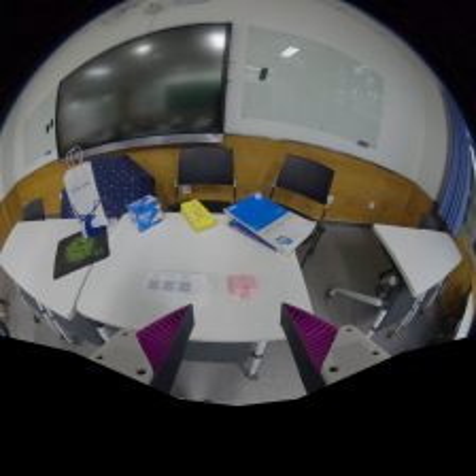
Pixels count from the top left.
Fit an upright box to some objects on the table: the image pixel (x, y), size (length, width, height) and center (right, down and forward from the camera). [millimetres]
- pink box: [241, 285], [71, 43, 28], [12, 134, 494] mm

